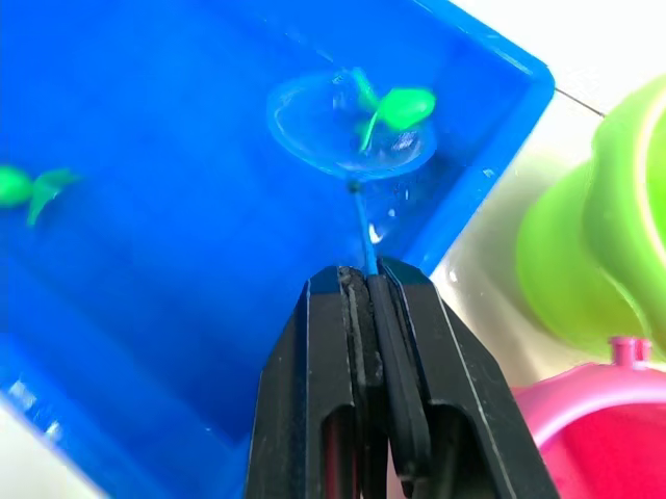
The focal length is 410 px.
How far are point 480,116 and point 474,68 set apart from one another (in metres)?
0.021

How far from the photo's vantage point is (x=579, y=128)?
0.227 meters

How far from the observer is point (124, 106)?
20.3 cm

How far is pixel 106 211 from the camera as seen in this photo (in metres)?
0.186

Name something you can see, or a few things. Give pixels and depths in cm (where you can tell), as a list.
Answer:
- net (350, 125)
- green toy fish (391, 109): 17.2 cm

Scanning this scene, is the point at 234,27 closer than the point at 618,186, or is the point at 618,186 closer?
the point at 618,186

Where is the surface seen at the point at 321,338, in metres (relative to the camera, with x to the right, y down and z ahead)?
(-0.002, 0.014, 0.064)

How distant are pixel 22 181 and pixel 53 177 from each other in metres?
0.013

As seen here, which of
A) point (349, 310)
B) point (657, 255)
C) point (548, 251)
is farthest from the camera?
point (548, 251)

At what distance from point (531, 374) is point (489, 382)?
0.155 m

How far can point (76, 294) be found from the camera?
173 millimetres

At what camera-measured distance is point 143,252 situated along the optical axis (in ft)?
0.598

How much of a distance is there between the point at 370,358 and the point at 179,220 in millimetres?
150

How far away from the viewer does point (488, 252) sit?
200 mm

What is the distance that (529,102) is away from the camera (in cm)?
15.7

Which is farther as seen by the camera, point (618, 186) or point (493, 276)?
point (493, 276)

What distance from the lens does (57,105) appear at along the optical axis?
198 millimetres

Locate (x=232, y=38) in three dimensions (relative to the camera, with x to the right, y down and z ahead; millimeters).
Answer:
(-54, -111, 215)
